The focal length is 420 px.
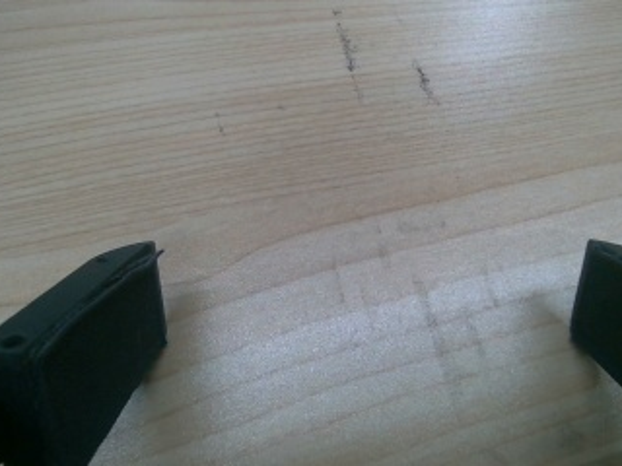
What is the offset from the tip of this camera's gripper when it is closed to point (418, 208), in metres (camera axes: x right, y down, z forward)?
(0.016, -0.014, 0.000)

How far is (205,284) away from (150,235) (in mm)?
21

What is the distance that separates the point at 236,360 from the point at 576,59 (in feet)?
0.459

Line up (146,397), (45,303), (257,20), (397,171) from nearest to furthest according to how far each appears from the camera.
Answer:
(45,303), (146,397), (397,171), (257,20)

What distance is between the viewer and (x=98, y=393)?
6.5 cm

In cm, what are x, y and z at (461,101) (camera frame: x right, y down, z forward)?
(4.6, -4.0, 12.8)

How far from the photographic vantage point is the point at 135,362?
75 mm

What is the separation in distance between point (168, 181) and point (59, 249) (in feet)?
0.108

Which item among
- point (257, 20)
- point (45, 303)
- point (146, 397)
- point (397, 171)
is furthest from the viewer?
point (257, 20)

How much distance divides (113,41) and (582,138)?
0.152m

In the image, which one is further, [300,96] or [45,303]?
[300,96]

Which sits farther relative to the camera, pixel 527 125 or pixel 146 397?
pixel 527 125

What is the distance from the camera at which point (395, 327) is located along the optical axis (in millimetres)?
100

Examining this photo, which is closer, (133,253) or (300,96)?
(133,253)

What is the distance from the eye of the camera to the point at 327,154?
121mm

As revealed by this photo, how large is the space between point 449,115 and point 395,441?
91mm

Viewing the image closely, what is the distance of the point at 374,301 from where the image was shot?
0.339 feet

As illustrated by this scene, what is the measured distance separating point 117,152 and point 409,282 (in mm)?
90

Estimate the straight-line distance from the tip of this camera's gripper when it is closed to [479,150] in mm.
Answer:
48

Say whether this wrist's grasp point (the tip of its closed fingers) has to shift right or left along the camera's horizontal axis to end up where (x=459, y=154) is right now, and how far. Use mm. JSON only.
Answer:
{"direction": "right", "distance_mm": 30}

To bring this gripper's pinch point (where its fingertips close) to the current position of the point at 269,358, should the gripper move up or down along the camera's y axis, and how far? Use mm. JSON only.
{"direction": "down", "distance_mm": 22}

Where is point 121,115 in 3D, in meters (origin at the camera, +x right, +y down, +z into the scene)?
(-0.057, -0.036, 0.129)

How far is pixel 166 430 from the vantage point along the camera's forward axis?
0.304 feet

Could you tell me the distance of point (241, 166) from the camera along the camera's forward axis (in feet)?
0.396

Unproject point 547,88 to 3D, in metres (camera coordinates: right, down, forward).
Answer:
(0.074, -0.045, 0.130)

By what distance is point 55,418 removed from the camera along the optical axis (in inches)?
2.21

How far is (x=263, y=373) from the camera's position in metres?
0.097
